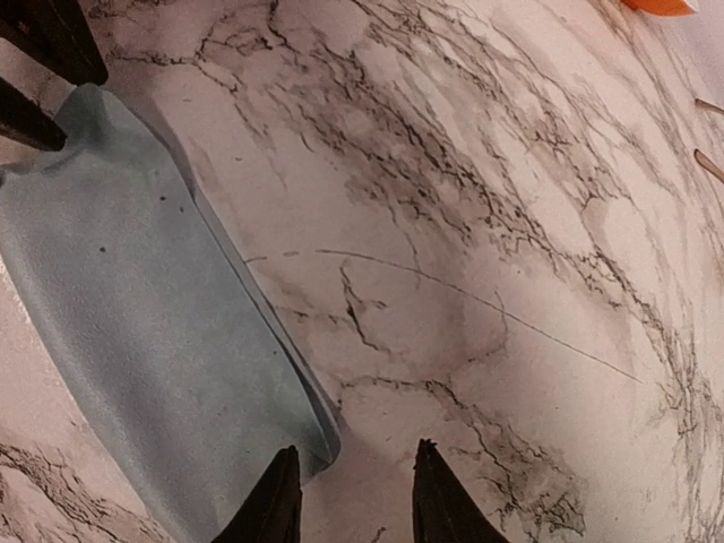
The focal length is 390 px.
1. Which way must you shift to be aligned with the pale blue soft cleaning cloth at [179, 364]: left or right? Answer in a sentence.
The pale blue soft cleaning cloth at [179, 364] lies to the gripper's left.
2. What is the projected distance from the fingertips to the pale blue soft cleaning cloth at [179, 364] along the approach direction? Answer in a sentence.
The fingertips would draw even with the pale blue soft cleaning cloth at [179, 364] after a forward move of 2.1 centimeters.
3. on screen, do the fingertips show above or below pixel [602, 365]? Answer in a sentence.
In the photo, the fingertips are below pixel [602, 365].
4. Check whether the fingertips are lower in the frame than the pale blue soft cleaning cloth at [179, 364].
Yes.
